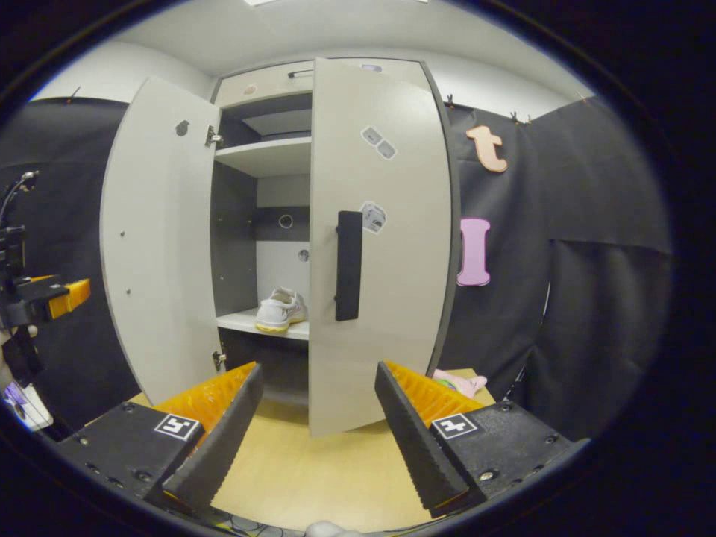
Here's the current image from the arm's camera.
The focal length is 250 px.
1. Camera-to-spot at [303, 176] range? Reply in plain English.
Somewhere near 676 mm.
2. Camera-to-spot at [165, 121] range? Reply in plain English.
Around 238 mm.
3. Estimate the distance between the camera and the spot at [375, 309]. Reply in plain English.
355 mm or so.
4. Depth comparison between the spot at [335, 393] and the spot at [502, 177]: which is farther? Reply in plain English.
The spot at [502, 177] is the more distant one.
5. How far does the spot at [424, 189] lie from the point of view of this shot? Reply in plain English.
The camera is 367 mm from the spot at [424, 189].
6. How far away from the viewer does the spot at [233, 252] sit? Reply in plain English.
Around 567 mm.
